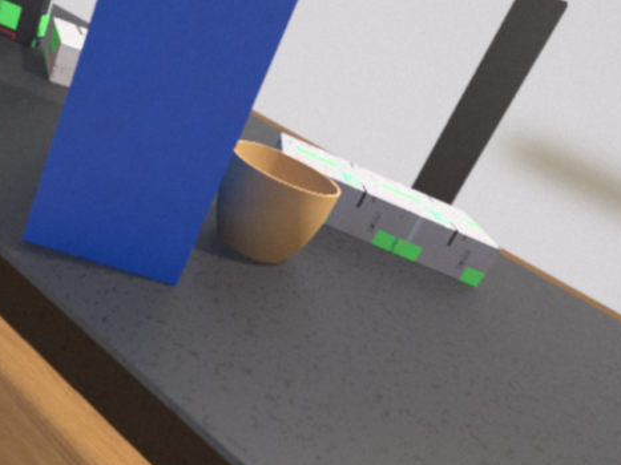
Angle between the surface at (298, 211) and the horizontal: 86°
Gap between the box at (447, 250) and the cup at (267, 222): 58 mm
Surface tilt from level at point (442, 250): 90°
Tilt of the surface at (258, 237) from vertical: 18°
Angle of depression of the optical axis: 18°
